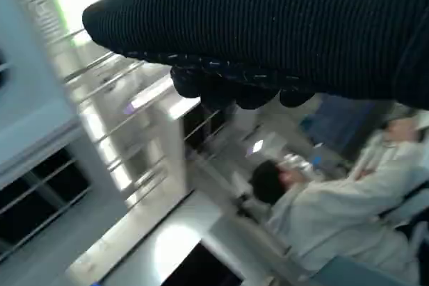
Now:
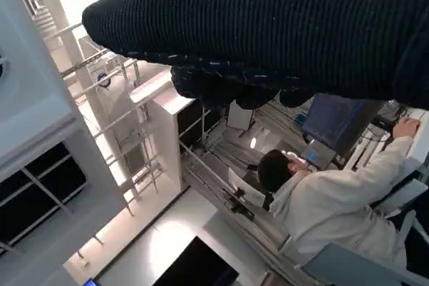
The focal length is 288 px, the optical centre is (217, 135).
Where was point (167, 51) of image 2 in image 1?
on the gripper
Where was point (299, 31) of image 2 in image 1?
on the gripper
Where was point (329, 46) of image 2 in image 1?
on the gripper
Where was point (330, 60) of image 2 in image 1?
on the gripper
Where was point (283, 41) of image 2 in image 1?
on the gripper
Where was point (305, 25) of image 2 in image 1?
on the gripper
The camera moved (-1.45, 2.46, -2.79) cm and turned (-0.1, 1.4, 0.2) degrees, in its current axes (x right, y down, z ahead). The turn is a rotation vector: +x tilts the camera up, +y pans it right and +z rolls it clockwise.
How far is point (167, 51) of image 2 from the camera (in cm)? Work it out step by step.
Same point in image 1: it moves with the camera, so can't triangulate
Depth: about 7.8 cm
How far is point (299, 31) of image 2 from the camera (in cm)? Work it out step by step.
Same point in image 1: it moves with the camera, so can't triangulate
Depth: about 6.0 cm
